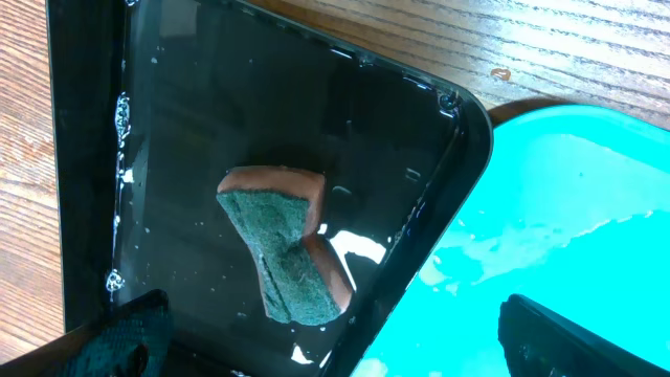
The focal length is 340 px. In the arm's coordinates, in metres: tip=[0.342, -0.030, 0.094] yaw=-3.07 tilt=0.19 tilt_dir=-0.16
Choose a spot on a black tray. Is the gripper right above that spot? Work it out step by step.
Black tray: at (231, 89)
Going straight down, the gripper lands at: (368, 183)
Offset right in the picture ~ -0.073 m
Offset up in the picture ~ 0.045 m
Picture right, in the arm's axes = (cos(yaw), sin(yaw)) = (cos(-3.07), sin(-3.07)) = (-0.997, -0.072)
Picture up, in the arm's axes = (-sin(yaw), cos(yaw)) = (0.072, -0.997)
Move = offset right * picture right + offset up * picture up = -0.073 * (-0.997, -0.072) + 0.045 * (0.072, -0.997) = (0.076, -0.040) m
New position = tip + move = (0.342, -0.030) + (0.076, -0.040) = (0.418, -0.070) m
Length of the move = sqrt(0.076**2 + (-0.040)**2) = 0.086 m
Lined up (within 0.02 m)? 0.086 >= 0.02, so no
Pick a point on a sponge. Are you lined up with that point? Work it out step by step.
Sponge: at (268, 197)
Going straight down, the gripper lands at: (368, 183)
Offset right in the picture ~ -0.046 m
Offset up in the picture ~ -0.002 m
Picture right, in the arm's axes = (cos(yaw), sin(yaw)) = (cos(-3.07), sin(-3.07)) = (-0.997, -0.072)
Picture up, in the arm's axes = (-sin(yaw), cos(yaw)) = (0.072, -0.997)
Move = offset right * picture right + offset up * picture up = -0.046 * (-0.997, -0.072) + (-0.002) * (0.072, -0.997) = (0.046, 0.005) m
New position = tip + move = (0.342, -0.030) + (0.046, 0.005) = (0.388, -0.025) m
Length of the move = sqrt(0.046**2 + 0.005**2) = 0.046 m
Lined up (within 0.02 m)? 0.046 >= 0.02, so no
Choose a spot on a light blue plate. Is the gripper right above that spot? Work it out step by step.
Light blue plate: at (557, 236)
Going straight down, the gripper lands at: (368, 183)
Offset right in the picture ~ 0.098 m
Offset up in the picture ~ -0.021 m
Picture right, in the arm's axes = (cos(yaw), sin(yaw)) = (cos(-3.07), sin(-3.07)) = (-0.997, -0.072)
Picture up, in the arm's axes = (-sin(yaw), cos(yaw)) = (0.072, -0.997)
Move = offset right * picture right + offset up * picture up = 0.098 * (-0.997, -0.072) + (-0.021) * (0.072, -0.997) = (-0.099, 0.014) m
New position = tip + move = (0.342, -0.030) + (-0.099, 0.014) = (0.243, -0.016) m
Length of the move = sqrt((-0.099)**2 + 0.014**2) = 0.100 m
Lined up (within 0.02 m)? 0.100 >= 0.02, so no
